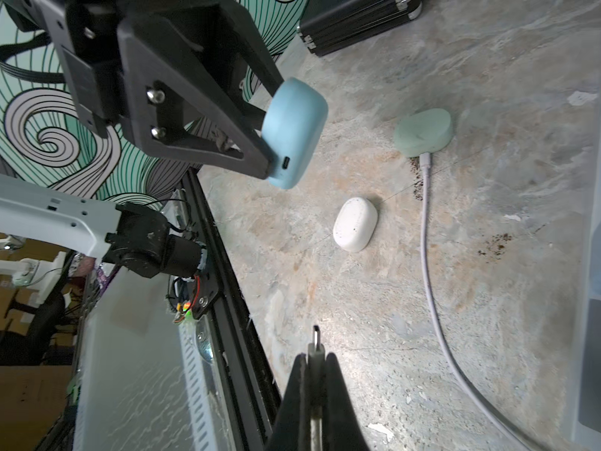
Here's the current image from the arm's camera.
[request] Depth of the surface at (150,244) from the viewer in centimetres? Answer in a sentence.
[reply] The surface at (150,244) lies at roughly 38.6 centimeters from the camera.
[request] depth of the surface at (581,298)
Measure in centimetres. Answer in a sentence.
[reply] The range from the camera to the surface at (581,298) is 14.9 centimeters.
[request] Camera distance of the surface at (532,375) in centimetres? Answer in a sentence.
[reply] As far as I can tell, the surface at (532,375) is 17.2 centimeters from the camera.
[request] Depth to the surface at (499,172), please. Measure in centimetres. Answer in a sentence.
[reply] The surface at (499,172) sits 22.8 centimeters from the camera.
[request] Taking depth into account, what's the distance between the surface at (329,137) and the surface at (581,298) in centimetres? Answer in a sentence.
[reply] Measured in 3D, the distance from the surface at (329,137) to the surface at (581,298) is 32.1 centimeters.
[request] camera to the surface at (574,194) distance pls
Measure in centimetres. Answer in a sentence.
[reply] The z-distance from the camera to the surface at (574,194) is 19.0 centimeters.
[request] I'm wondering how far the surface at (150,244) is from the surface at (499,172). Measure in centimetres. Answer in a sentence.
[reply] The estimated distance from the surface at (150,244) to the surface at (499,172) is 44.3 centimeters.
